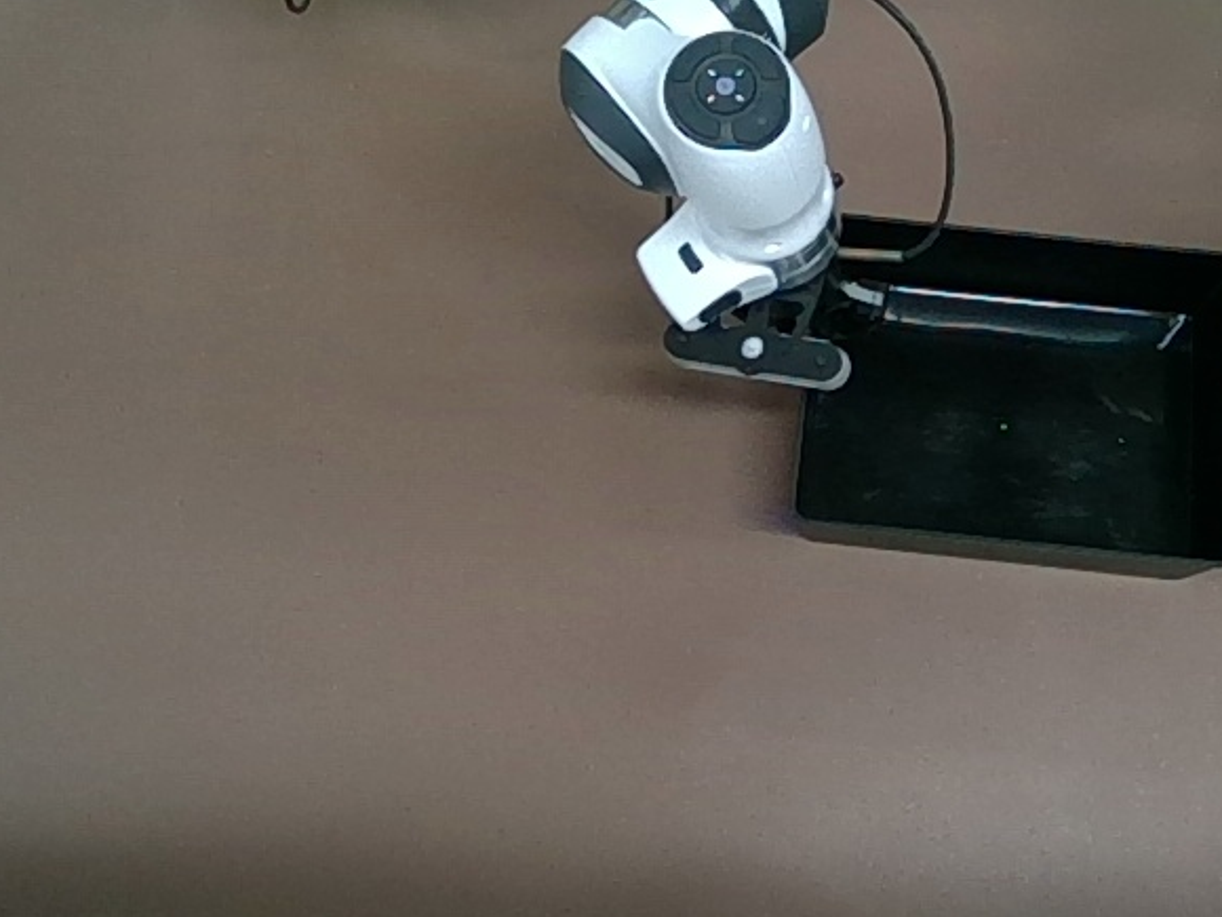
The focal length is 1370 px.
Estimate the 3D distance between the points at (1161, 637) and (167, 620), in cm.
75.9
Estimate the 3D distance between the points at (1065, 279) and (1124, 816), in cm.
41.6
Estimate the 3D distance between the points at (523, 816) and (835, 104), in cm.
63.8
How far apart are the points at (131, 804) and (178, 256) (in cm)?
43.9
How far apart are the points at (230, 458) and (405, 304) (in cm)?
18.4
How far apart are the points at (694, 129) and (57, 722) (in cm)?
69.1
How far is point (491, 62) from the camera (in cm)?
121.0
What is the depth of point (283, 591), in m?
1.060
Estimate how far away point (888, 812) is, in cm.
100.5
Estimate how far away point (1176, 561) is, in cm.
107.2
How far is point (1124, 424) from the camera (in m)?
1.097
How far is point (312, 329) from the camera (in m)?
1.129
